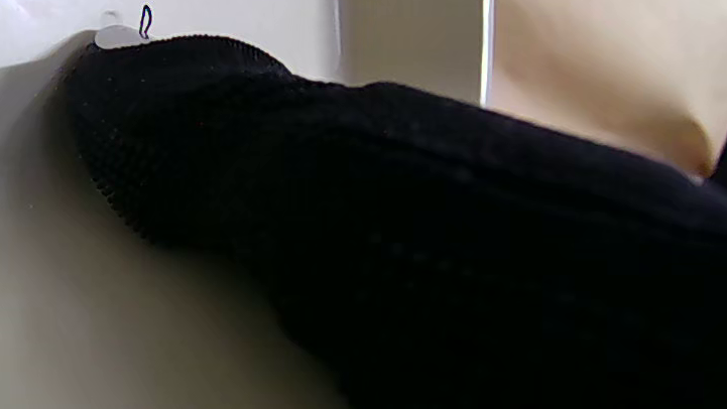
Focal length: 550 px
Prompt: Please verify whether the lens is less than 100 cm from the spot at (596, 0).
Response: yes

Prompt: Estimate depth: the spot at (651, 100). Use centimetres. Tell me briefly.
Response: Depth: 80.0 cm.

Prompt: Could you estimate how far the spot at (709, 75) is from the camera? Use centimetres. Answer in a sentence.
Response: The depth is 82.5 cm.

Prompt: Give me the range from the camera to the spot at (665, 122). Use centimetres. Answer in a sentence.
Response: It's 81.7 cm away.

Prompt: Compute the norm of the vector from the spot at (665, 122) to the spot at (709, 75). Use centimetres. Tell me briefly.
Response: Estimated: 8.2 cm.

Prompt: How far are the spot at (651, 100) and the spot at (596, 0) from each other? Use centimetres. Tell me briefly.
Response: Looks like 15.6 cm.

